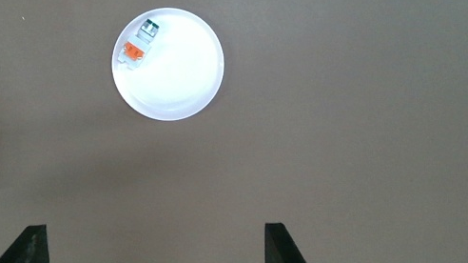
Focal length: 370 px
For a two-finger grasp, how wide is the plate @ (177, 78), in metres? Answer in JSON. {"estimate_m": 0.185}
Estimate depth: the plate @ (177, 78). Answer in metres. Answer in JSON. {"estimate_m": 0.626}
